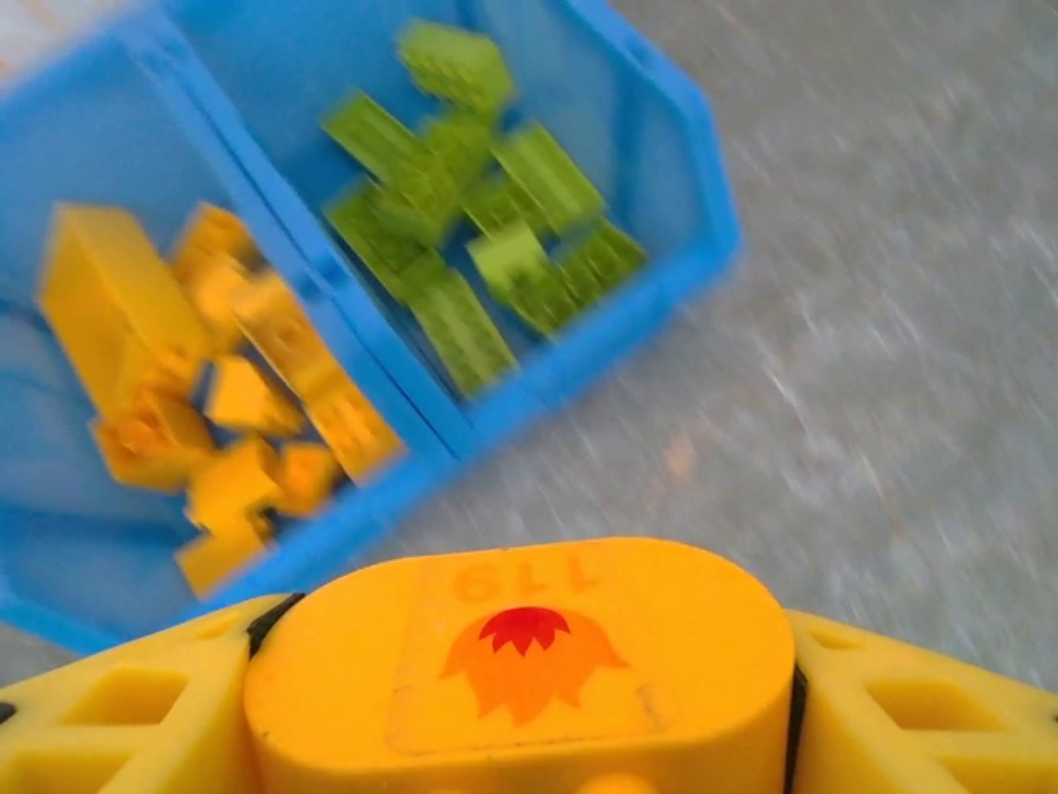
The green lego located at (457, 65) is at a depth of 33.7 cm.
